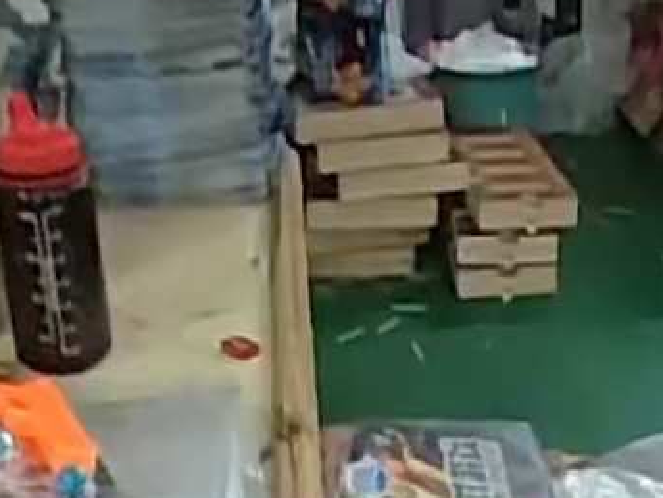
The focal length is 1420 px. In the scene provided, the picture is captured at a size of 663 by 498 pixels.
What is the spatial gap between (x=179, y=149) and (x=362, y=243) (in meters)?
1.235

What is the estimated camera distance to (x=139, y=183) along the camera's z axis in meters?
1.270

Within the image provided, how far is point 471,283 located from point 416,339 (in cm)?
15.2

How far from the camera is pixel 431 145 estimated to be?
2501 mm

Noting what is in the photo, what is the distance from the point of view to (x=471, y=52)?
2808mm

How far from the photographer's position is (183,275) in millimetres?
1167

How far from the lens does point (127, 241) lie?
1.199 metres

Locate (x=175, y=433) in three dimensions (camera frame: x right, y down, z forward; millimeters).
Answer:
(-95, 115, 894)

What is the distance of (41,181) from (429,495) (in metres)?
0.328

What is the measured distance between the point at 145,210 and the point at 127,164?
0.140ft

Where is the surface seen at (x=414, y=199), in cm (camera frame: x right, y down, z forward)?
(14.5, -8.6, 246.7)

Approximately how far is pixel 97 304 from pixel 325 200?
1.442 metres

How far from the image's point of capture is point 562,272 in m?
2.446

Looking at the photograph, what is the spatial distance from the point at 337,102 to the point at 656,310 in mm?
671

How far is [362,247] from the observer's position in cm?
248.6

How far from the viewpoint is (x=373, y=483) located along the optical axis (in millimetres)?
900

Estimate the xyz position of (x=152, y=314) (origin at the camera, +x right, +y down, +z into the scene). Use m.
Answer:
(-0.133, 0.050, 1.094)

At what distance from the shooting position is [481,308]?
8.111 feet
